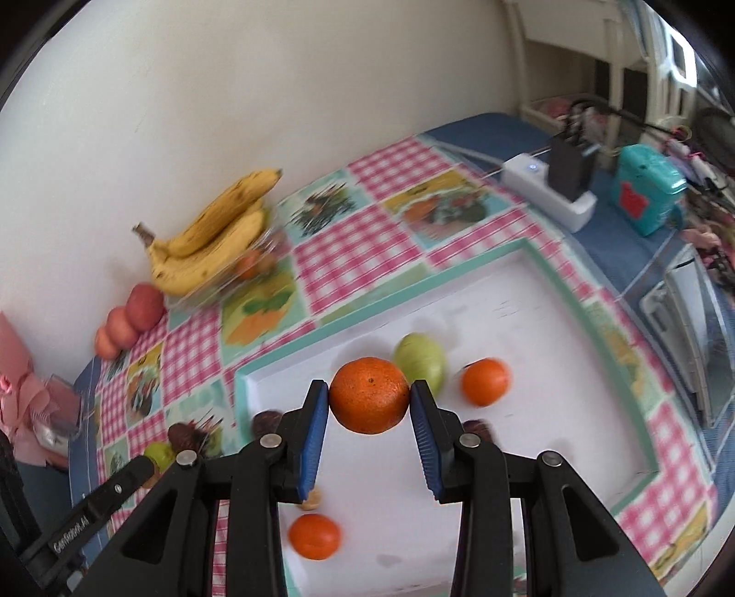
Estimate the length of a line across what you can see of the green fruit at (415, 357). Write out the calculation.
Physical size ≈ 4.0 cm
Edges: (395, 347), (446, 374)
Size in the image = √((446 - 395)² + (374 - 347)²) = 58 px
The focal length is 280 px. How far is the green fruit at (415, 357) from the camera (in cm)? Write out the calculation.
Depth = focal length × physical size / size in the image = 280 × 4.0 / 58 = 19.3 cm
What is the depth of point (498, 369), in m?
0.167
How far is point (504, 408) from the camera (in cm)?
18.1
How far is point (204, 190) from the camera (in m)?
0.351
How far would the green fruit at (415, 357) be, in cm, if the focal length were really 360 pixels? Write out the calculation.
Depth = focal length × physical size / size in the image = 360 × 4.0 / 58 = 24.8 cm
